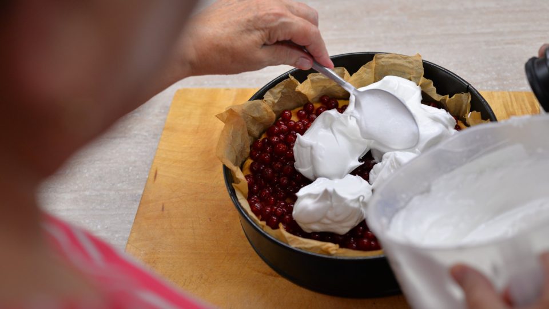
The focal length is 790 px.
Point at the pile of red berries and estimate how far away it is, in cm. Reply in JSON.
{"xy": [289, 181], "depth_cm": 77.2}
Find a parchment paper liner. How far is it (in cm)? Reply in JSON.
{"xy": [312, 90], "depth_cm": 83.9}
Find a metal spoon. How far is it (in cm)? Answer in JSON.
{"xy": [379, 114], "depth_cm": 76.9}
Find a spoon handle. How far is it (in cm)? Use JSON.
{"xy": [328, 72], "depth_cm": 76.3}
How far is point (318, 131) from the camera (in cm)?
76.0
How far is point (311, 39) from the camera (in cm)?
74.0
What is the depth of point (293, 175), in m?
0.778
